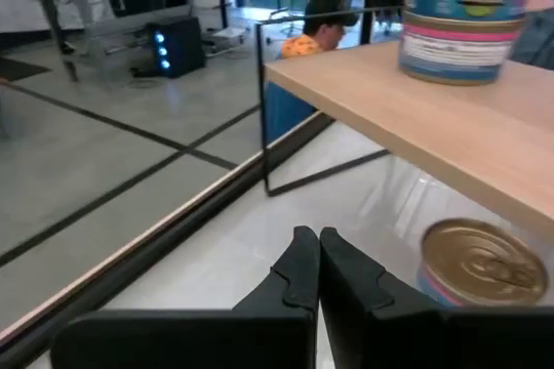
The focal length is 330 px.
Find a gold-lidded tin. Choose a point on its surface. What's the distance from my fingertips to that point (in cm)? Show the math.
Where the fingertips would meet: pixel (315, 246), depth ≈ 11.0 cm
Gold-lidded tin: pixel (484, 271), depth ≈ 23.6 cm
Forward = object depth - fingertip depth = 23.6 - 11.0 = 12.6 cm
Right of the fingertips ≈ 13.3 cm
Down from the fingertips ≈ 4.0 cm
Straight-line distance = sqrt(forward^2 + right^2 + down^2) = sqrt(12.6^2 + 13.3^2 + 4.0^2) = 18.8 cm
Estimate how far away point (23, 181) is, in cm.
173.3
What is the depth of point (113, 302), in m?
0.265
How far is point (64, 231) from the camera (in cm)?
143.4
